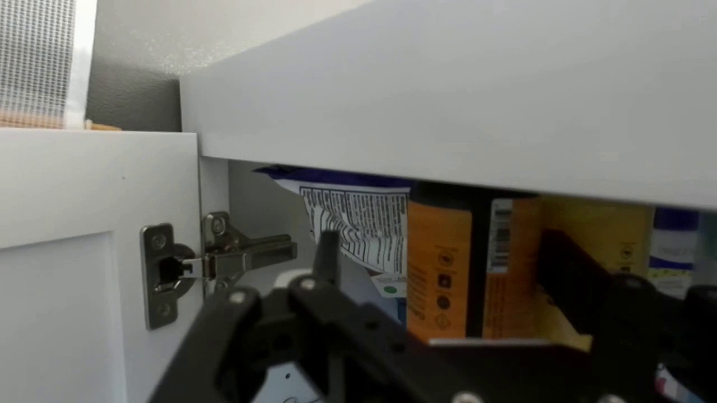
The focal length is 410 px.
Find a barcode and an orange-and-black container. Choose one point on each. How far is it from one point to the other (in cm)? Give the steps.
Barcode: pixel (499, 235), depth ≈ 13.6 cm
Orange-and-black container: pixel (474, 224), depth ≈ 13.6 cm
Difference across the image ≈ 0.9 cm
Depth difference = 13.6 − 13.6 = 0.0 cm
Total distance = √(difference across the image² + depth difference²) = √(0.9² + 0.0²) = 0.9 cm
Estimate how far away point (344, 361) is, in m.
0.097
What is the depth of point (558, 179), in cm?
9.5
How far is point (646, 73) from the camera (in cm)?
8.1
